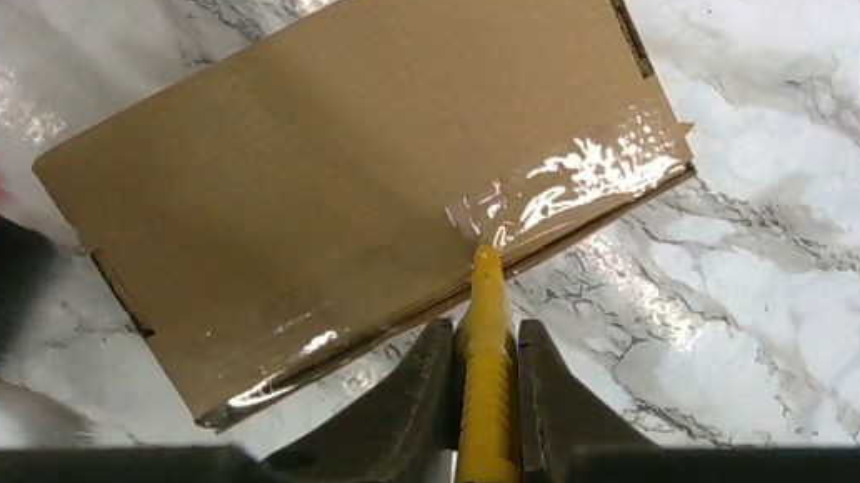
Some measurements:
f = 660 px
The maximum extent of the box is roughly 176 mm.
Of the two, the yellow ridged cutter and the box, the farther is the box.
A straight line from the box at (362, 162) to the yellow ridged cutter at (487, 387) would be 107 mm long.
The real-world width of the box is close to 96 mm.
